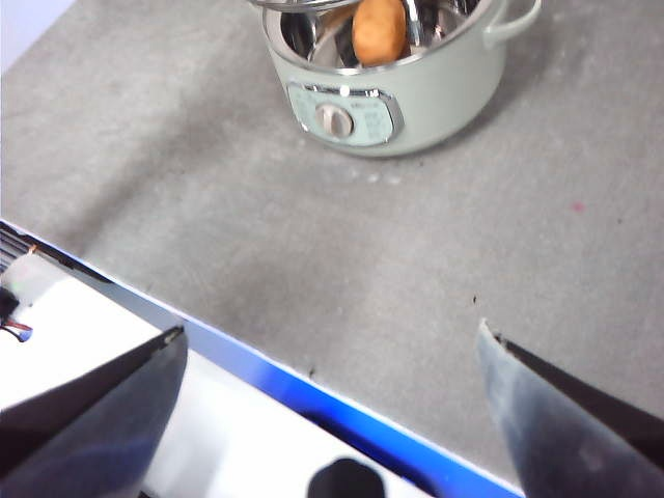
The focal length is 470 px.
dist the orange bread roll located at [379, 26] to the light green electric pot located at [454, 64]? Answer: 114mm
